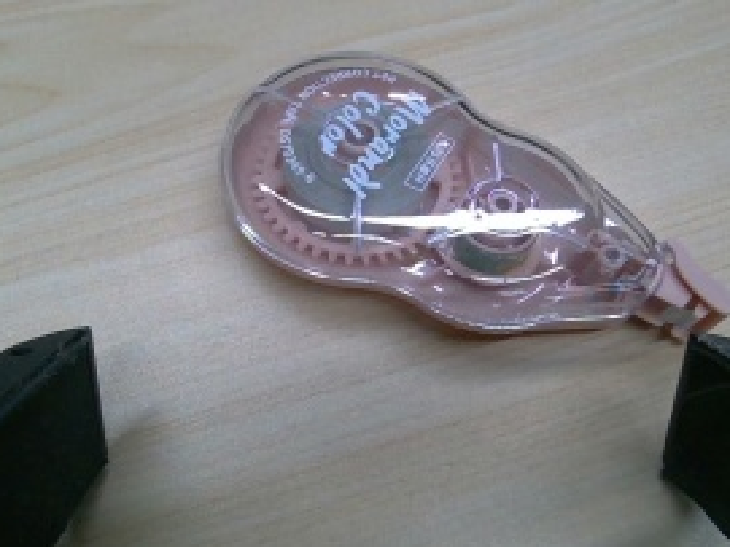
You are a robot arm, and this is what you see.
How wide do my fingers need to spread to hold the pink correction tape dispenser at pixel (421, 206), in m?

Something like 0.038 metres.

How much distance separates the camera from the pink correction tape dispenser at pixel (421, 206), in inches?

Close to 4.1 inches.

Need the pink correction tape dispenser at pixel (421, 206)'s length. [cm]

Probably 9.4 centimetres.

